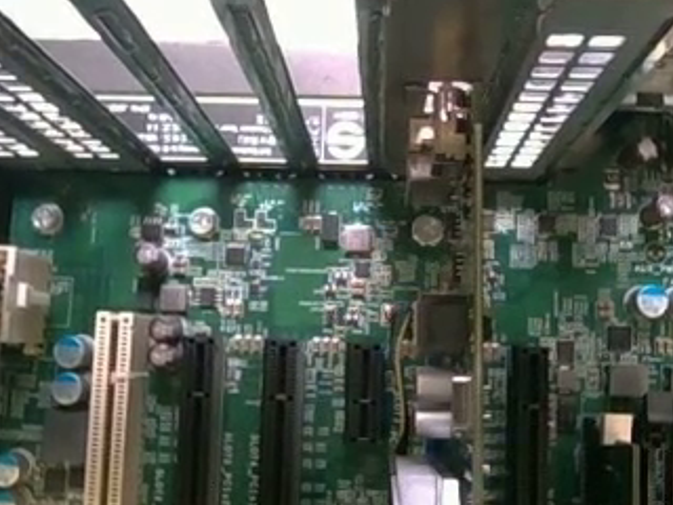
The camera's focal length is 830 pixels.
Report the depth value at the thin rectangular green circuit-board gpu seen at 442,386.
It's 14.8 centimetres away.

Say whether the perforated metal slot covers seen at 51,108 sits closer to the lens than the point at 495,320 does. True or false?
true

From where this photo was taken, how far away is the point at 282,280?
Estimated at 21.7 centimetres.

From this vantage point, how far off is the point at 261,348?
Around 21.4 centimetres.

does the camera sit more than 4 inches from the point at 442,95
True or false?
true

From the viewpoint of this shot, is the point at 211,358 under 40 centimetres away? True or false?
true

